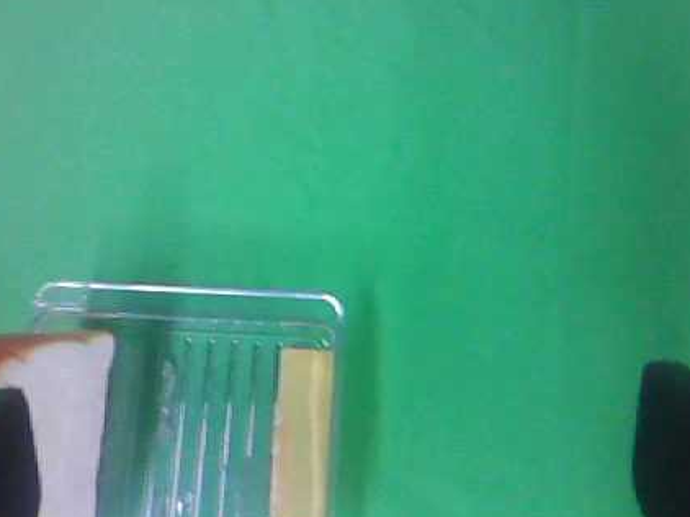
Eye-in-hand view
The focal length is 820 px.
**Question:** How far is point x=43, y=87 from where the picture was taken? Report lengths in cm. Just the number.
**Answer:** 40.2

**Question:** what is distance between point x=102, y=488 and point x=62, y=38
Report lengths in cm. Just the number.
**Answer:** 21.9

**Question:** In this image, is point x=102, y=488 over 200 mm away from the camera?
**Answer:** Yes.

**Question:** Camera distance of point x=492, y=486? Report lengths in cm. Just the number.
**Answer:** 39.1

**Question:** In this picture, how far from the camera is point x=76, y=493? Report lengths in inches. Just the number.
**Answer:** 13.5

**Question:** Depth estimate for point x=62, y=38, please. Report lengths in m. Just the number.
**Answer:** 0.404

